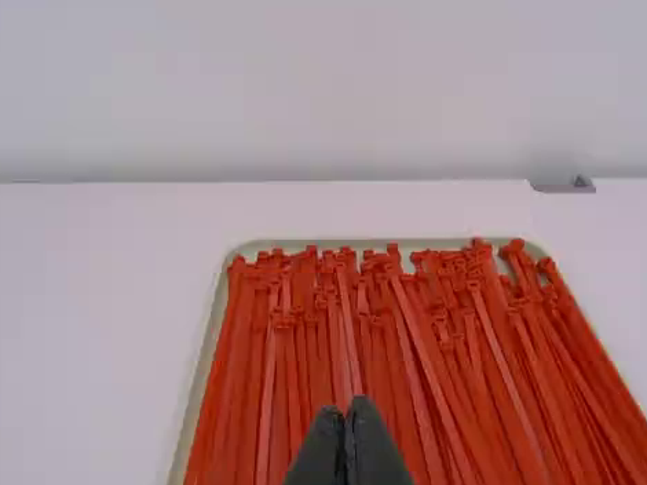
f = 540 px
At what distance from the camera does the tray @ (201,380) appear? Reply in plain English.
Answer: I'd say 33.8cm.
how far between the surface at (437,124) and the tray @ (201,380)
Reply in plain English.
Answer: Approximately 36.0cm.
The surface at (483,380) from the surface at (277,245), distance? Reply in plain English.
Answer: Around 20.5cm, point to point.
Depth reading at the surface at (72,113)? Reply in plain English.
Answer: That's 54.8cm.
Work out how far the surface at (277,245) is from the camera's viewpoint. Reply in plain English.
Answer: Its depth is about 45.3cm.
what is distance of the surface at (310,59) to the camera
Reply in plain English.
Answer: 52.1cm from the camera.
